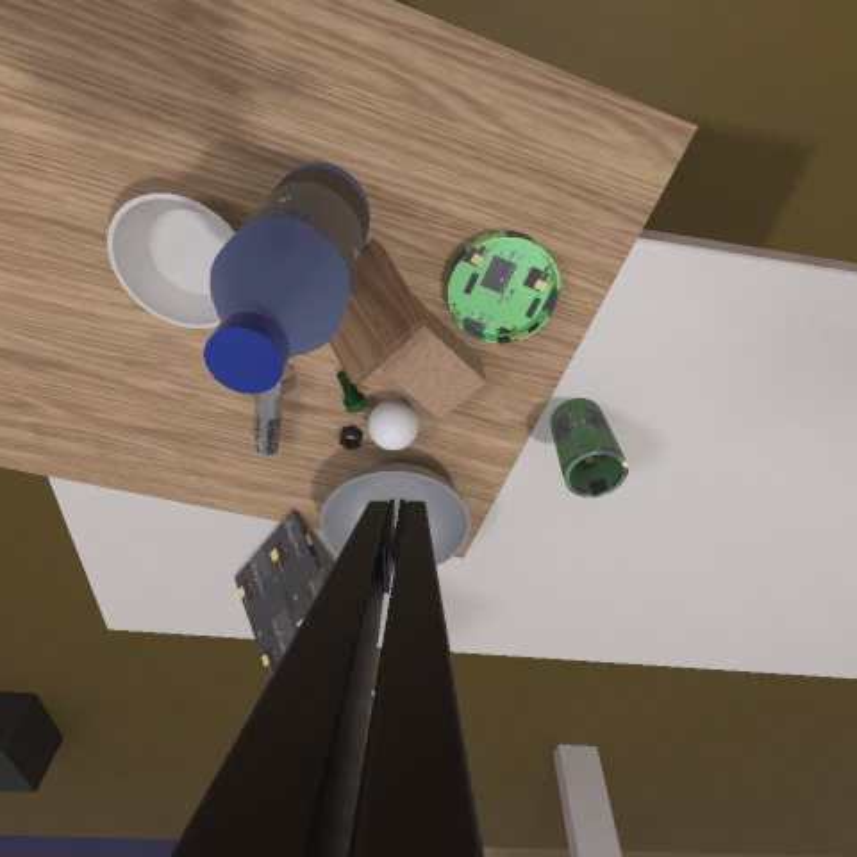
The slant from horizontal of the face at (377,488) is 1 deg.
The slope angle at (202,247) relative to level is 0 deg.
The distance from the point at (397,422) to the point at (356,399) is 43 mm.
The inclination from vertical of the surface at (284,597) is 35 deg.
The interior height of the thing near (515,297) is 12 mm.
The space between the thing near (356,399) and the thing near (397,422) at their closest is 6 mm.
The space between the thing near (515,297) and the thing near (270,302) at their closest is 64 mm.
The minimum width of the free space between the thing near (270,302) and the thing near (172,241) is 19 mm.
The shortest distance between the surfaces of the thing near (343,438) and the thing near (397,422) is 18 mm.
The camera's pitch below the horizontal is 52 deg.
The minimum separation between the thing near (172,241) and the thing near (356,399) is 89 mm.
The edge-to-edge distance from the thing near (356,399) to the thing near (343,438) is 23 mm.
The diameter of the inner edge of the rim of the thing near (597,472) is 42 mm.
